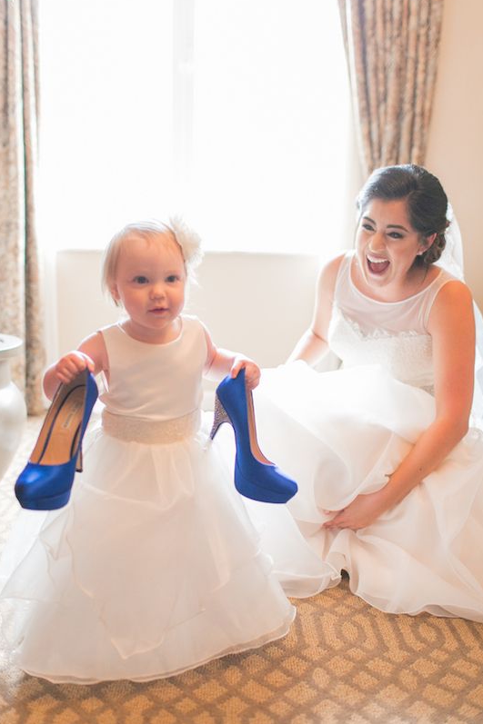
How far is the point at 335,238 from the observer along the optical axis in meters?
2.99

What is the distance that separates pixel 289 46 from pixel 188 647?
277 centimetres

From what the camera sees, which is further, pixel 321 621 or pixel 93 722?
pixel 321 621

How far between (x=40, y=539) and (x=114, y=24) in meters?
2.63

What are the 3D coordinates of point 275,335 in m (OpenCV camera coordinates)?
(0.18, -0.14, 3.15)

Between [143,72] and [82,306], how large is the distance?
119 centimetres

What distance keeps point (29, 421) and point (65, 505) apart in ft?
6.12

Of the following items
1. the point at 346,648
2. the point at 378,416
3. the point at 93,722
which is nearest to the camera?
the point at 93,722

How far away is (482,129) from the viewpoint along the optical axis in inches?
114

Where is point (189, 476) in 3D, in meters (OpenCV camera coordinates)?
(-0.10, 0.22, 1.17)

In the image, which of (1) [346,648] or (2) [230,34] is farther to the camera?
(2) [230,34]

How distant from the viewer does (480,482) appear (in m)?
1.48

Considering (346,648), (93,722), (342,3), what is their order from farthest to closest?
(342,3)
(346,648)
(93,722)

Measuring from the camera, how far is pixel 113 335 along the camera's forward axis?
118 cm

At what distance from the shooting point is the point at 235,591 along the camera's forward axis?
3.87 ft

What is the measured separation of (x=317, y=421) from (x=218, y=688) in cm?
66

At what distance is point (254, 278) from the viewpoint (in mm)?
3080

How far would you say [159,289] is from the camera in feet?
3.67

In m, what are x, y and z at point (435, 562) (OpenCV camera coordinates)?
(0.46, 0.48, 1.43)

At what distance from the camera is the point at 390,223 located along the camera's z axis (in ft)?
5.04

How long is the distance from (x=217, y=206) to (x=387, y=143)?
892mm

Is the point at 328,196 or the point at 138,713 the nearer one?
the point at 138,713

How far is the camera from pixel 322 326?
6.42 feet
